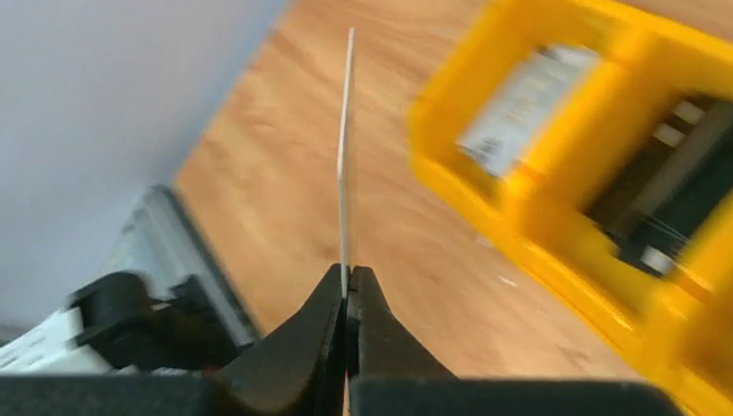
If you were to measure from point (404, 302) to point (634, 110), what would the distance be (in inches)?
9.35

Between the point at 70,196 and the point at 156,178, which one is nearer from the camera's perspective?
the point at 70,196

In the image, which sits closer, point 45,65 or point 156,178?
point 45,65

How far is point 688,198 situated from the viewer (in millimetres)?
346

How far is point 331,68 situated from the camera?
2.184 feet

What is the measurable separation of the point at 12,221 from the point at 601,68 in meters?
0.758

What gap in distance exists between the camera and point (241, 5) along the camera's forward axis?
0.781m

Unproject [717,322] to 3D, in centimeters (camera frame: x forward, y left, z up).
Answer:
(29.9, -18.8, -6.1)

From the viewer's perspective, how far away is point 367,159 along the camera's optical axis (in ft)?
1.902

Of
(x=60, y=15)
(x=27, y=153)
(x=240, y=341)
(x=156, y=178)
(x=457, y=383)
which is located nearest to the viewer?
(x=457, y=383)

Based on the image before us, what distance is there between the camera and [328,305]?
0.112 m

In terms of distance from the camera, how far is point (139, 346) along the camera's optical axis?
0.540 metres

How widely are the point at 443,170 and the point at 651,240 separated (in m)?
0.163

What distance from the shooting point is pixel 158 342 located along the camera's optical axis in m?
0.551

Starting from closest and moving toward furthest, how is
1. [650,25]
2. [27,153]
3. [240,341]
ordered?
[650,25]
[240,341]
[27,153]

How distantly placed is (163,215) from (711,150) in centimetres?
67.8

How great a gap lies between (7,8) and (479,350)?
63.5cm

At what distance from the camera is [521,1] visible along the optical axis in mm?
432

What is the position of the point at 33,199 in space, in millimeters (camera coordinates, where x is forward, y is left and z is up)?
(771, 449, 12)

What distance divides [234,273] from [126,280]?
0.416 ft

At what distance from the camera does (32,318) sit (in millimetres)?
855

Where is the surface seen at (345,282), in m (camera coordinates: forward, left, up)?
(0.130, 0.005, -0.017)

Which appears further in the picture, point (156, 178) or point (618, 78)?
point (156, 178)
